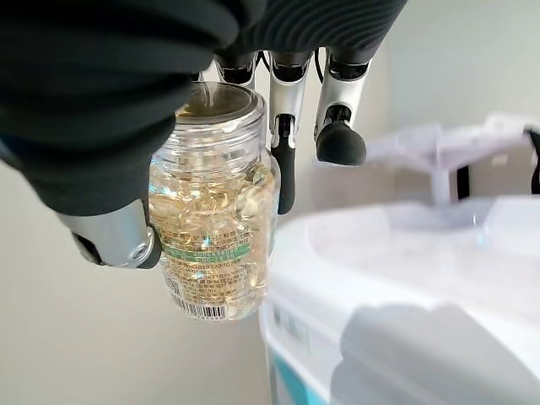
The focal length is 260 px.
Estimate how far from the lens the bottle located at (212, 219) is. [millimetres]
82
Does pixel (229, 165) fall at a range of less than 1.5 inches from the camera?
No
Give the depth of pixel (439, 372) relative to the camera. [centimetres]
16.0
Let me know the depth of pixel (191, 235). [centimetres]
8.4
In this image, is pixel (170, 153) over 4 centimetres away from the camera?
Yes
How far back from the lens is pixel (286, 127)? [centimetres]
11.4
